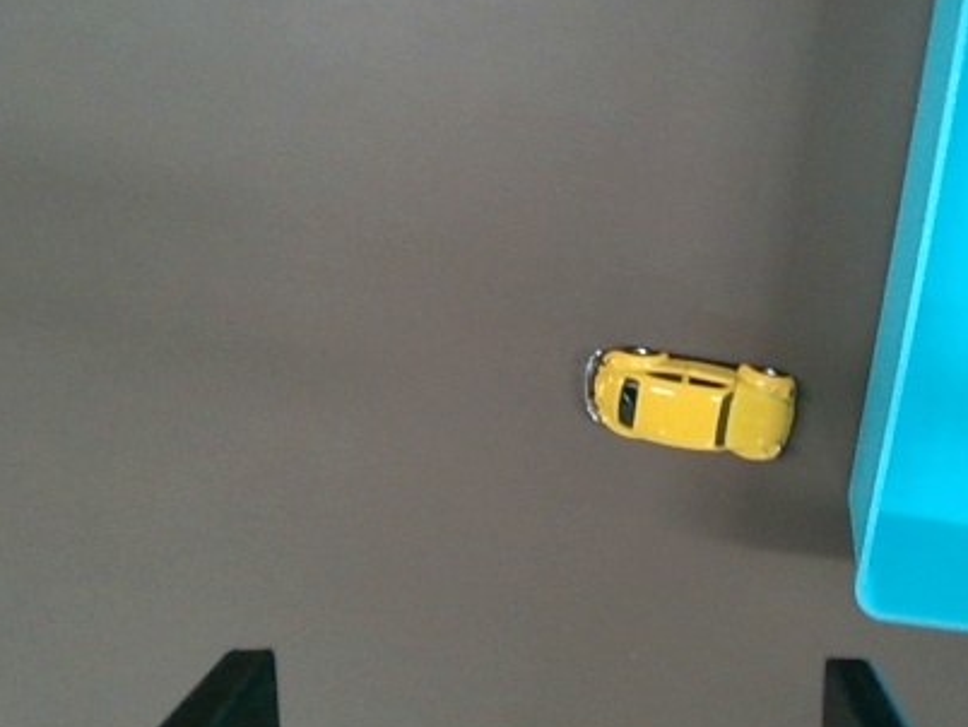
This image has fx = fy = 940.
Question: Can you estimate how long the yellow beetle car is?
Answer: 11.0 cm.

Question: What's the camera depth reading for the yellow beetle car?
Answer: 47.6 cm.

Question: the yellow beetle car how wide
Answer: 4.7 cm.

